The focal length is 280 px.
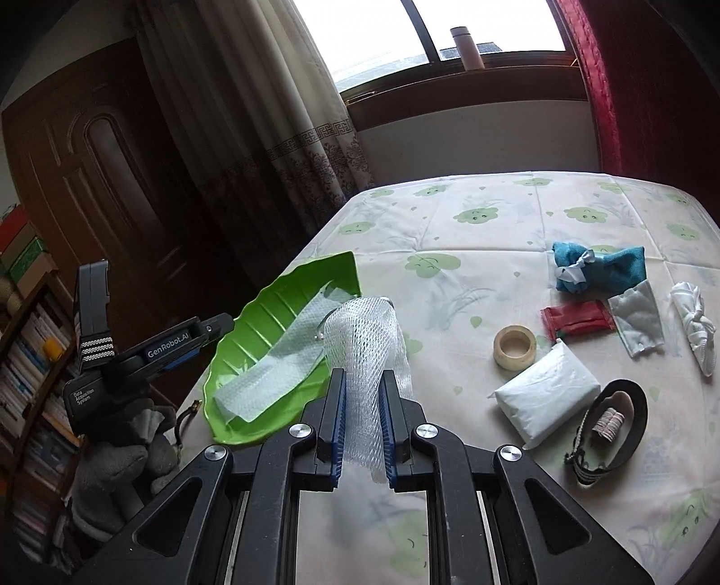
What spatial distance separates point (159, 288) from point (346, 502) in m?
1.287

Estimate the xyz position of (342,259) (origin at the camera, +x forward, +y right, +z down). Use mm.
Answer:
(325, -22, -54)

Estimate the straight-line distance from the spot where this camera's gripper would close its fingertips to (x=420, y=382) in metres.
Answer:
0.104

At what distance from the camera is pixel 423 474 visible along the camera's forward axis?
6.4cm

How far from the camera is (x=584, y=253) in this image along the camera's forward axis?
7.40 inches

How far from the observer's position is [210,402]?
237 millimetres

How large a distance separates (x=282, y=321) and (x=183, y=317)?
111.0 centimetres

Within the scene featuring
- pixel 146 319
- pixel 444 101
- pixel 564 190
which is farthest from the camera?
pixel 146 319

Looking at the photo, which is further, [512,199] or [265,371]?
[512,199]

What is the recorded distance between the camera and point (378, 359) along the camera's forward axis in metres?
0.117

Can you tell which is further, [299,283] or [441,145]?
[441,145]

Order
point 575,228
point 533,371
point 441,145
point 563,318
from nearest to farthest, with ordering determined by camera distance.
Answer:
1. point 533,371
2. point 563,318
3. point 575,228
4. point 441,145

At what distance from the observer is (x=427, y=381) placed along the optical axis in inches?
8.51

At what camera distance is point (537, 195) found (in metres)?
0.336

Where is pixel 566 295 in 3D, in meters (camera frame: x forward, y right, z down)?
(0.211, 0.195, -0.010)

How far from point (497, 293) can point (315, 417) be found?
227 mm

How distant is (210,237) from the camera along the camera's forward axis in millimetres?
1213

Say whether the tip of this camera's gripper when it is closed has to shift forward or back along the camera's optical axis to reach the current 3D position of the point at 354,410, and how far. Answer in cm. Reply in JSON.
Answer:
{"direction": "back", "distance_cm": 2.3}

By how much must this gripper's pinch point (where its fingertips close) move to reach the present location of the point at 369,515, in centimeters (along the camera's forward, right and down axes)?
(2.3, 0.5, 11.0)

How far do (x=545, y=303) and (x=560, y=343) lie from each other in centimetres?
5.6

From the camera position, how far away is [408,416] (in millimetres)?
86

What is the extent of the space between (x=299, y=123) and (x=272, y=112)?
12.2 cm

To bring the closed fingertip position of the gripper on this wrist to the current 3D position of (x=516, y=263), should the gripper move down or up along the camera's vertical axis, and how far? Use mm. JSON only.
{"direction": "up", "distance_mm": 82}

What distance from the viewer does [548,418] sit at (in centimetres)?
13.7

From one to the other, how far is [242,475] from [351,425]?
52mm

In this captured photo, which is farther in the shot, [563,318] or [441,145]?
[441,145]

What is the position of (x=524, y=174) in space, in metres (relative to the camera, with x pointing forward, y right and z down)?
(0.394, 0.292, -0.234)
